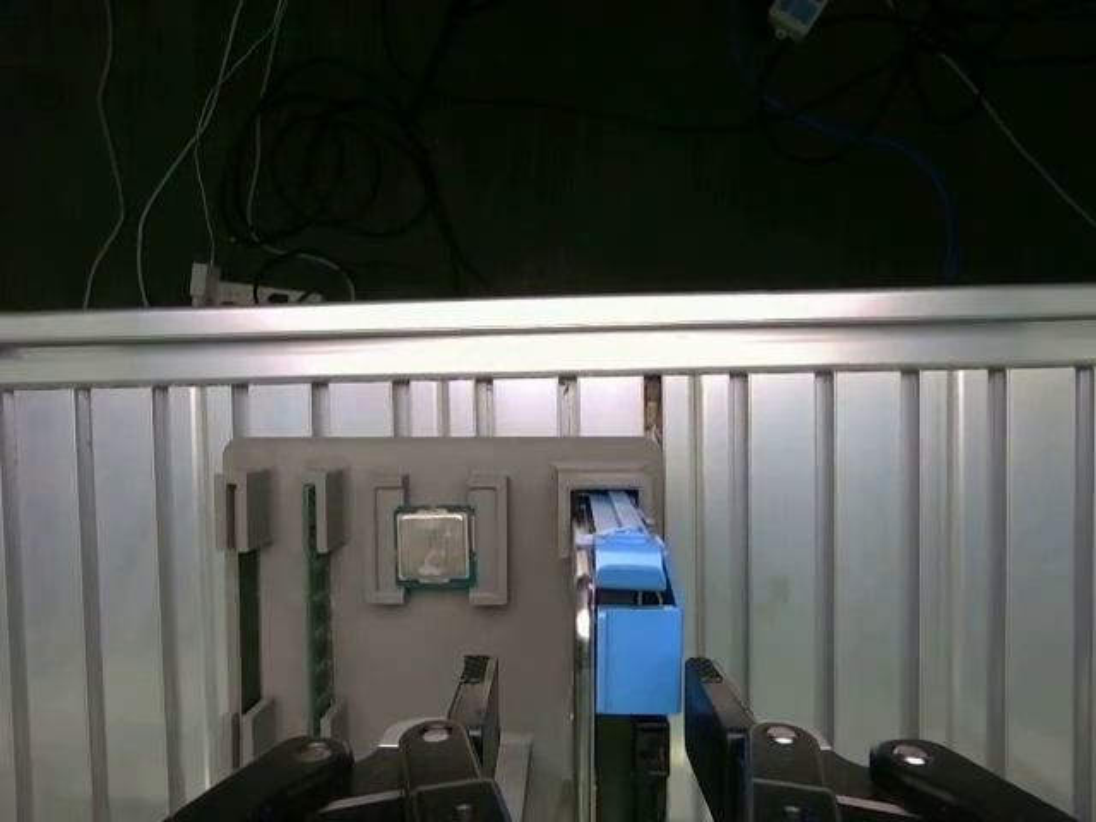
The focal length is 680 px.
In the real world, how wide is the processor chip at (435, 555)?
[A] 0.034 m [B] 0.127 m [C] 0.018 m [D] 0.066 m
A

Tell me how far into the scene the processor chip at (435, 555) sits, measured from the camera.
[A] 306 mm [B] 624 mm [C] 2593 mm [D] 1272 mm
A

